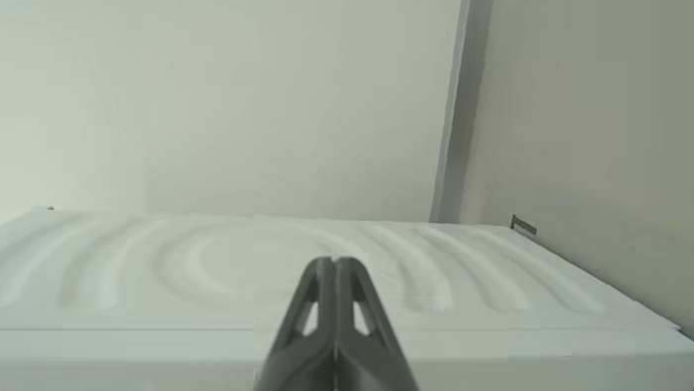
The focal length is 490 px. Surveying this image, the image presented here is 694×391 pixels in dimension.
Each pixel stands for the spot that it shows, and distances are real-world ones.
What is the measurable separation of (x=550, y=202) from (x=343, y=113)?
0.430 m

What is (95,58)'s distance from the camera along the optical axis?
3.001ft

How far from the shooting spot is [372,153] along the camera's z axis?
1.036 m

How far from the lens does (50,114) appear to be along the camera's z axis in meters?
0.912

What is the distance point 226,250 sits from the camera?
662 millimetres

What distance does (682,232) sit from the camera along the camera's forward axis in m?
0.559

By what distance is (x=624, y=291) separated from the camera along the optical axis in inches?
24.86

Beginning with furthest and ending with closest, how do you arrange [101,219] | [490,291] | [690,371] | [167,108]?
[167,108]
[101,219]
[490,291]
[690,371]

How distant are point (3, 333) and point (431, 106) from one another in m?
0.849

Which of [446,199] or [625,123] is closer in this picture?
[625,123]

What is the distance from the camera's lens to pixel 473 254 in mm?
734

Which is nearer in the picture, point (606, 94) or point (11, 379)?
point (11, 379)

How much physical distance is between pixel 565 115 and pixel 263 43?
0.551 meters

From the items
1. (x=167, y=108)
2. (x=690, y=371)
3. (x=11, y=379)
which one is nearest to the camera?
(x=11, y=379)

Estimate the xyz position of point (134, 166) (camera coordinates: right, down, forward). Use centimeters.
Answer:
(-42.1, -5.8, 95.5)

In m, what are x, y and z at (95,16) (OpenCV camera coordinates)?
(-0.458, -0.325, 0.905)

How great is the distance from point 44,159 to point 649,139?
99.9 cm

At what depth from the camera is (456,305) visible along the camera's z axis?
21.08 inches

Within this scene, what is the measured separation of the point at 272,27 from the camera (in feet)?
3.172

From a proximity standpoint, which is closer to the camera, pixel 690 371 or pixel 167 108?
pixel 690 371

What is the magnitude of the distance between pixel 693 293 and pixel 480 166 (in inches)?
22.19

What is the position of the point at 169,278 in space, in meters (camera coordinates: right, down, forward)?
(-0.209, 0.095, 0.552)

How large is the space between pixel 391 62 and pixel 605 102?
0.427 meters
